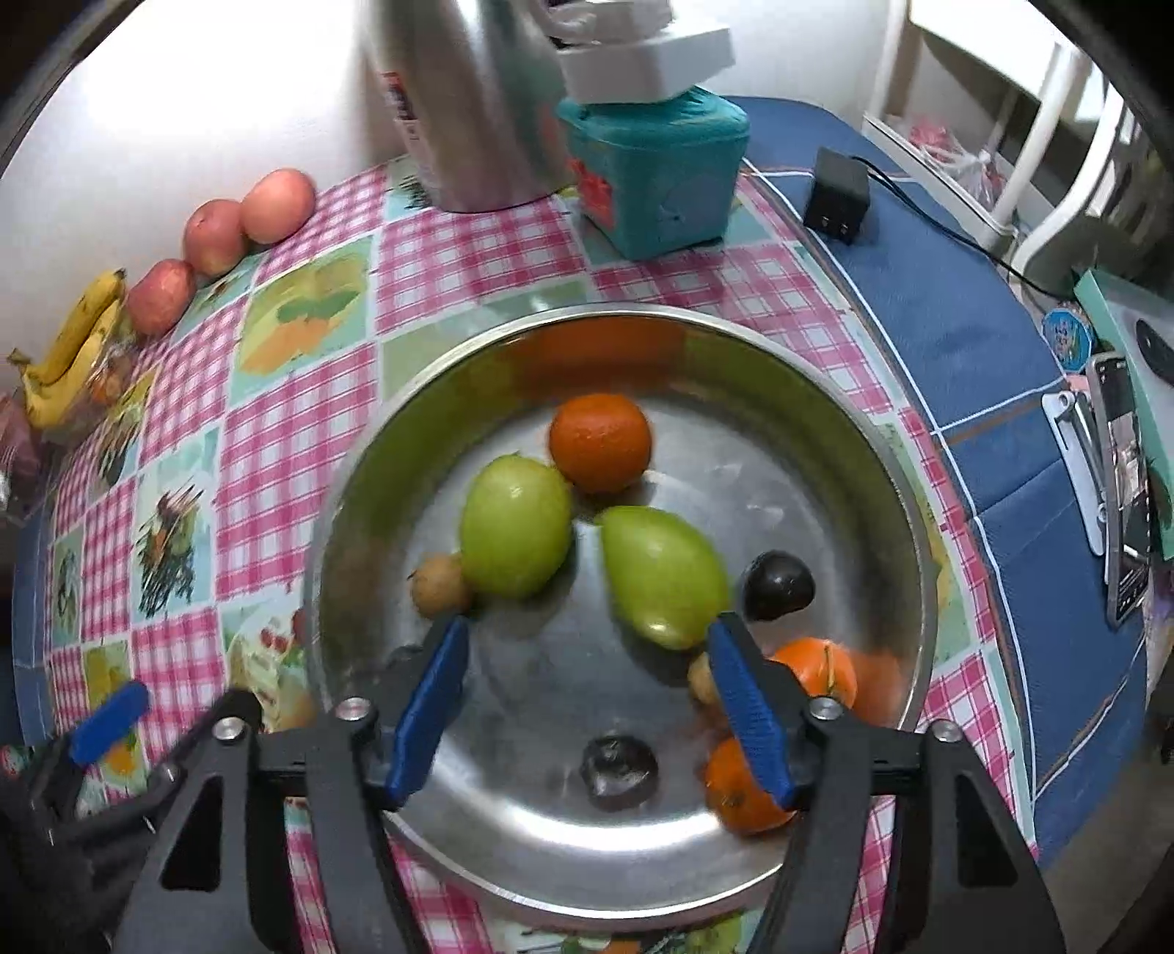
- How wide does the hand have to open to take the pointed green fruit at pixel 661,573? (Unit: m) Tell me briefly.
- About 0.039 m across.
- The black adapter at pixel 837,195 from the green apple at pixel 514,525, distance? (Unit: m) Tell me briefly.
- ~0.265 m
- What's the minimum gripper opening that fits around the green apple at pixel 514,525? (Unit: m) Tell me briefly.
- Close to 0.040 m.
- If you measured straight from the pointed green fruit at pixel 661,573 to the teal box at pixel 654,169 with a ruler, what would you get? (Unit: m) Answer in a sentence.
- That's roughly 0.176 m.
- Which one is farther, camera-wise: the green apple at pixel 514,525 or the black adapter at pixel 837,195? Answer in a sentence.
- My answer is the black adapter.
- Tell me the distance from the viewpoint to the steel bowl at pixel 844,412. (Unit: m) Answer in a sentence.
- It's roughly 0.150 m from the lens.
